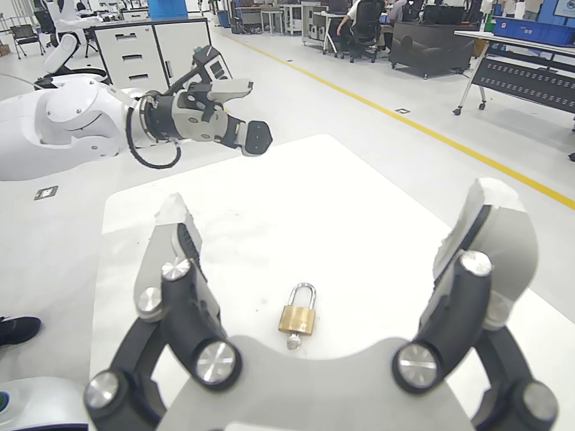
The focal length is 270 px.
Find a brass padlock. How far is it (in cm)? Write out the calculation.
Position in the image: (296, 320)
Edge pixels: (282, 312), (314, 319)
Apparent span = √((314 − 282)² + (319 − 312)²) = 33 px
Real span ≈ 4.5 cm
Depth = focal length × real span / apparent span = 270 × 4.5 / 33 = 36.8 cm
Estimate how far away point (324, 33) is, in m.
5.548
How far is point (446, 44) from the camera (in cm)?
405.0
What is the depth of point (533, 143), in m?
2.318
